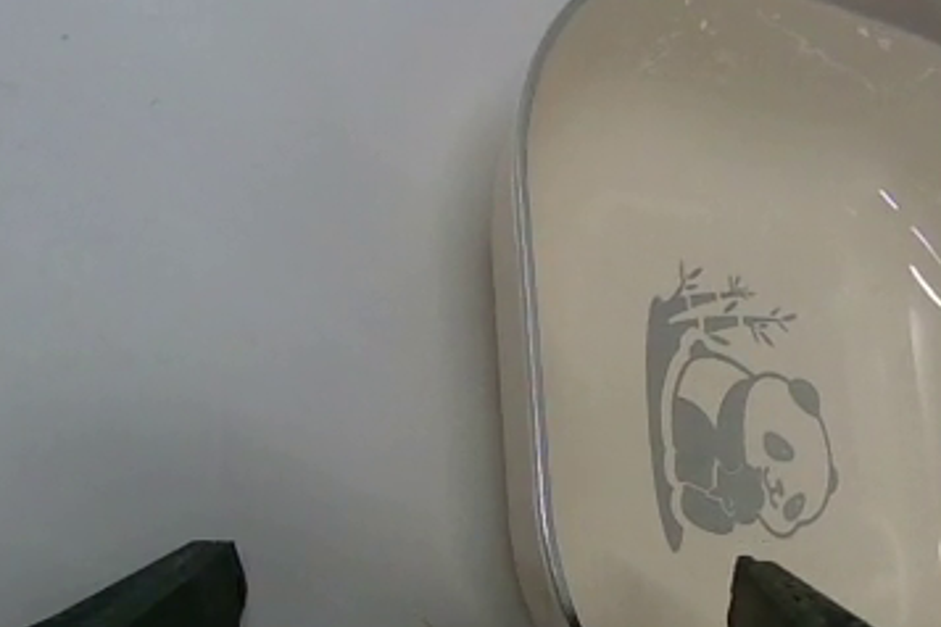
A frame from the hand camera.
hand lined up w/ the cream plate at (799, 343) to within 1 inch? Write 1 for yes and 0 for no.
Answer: 0
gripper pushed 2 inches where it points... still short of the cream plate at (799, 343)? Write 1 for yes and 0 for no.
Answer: 1
